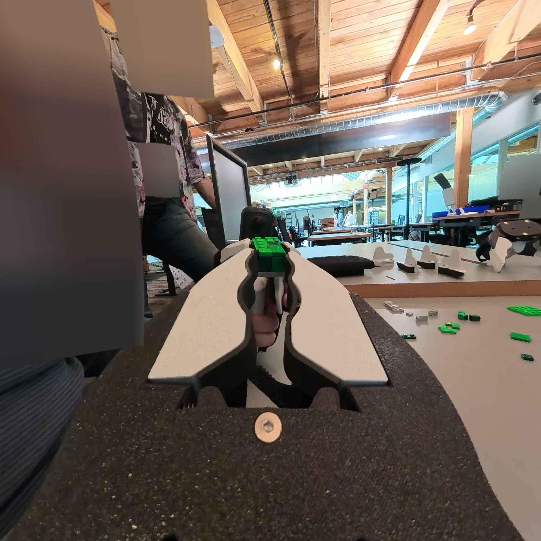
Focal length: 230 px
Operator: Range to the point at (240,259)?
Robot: 11.6 cm
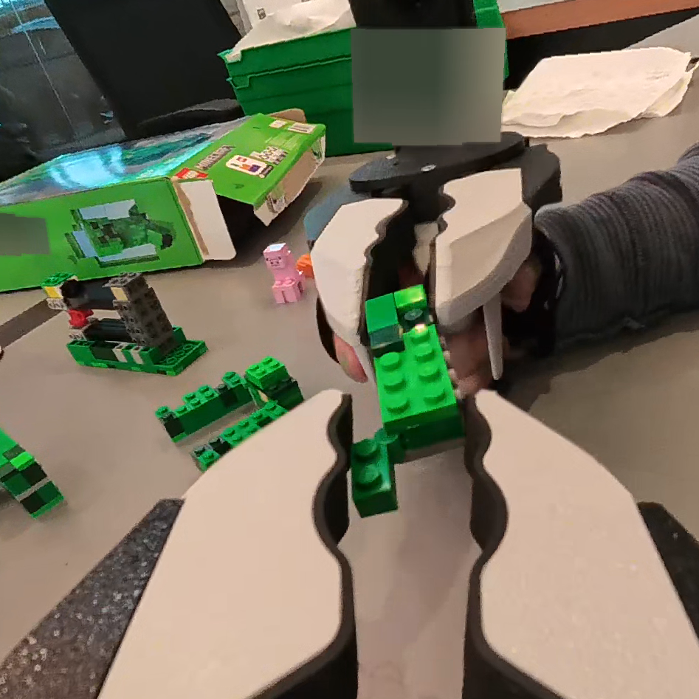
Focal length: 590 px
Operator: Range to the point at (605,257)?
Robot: 28.6 cm
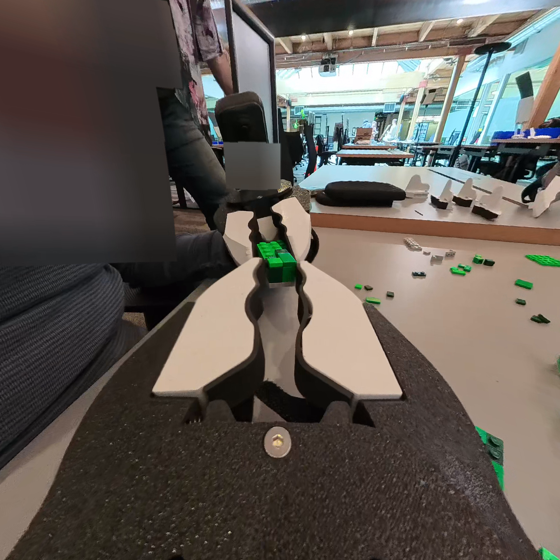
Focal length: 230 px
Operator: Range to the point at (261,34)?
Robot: 60.8 cm
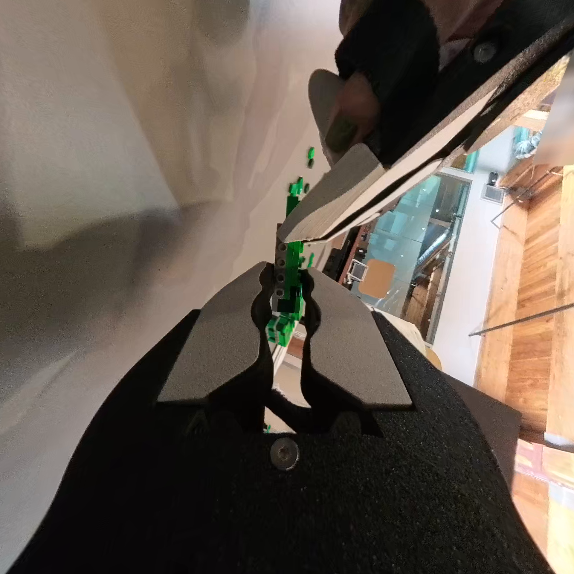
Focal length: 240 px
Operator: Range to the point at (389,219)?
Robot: 490.1 cm
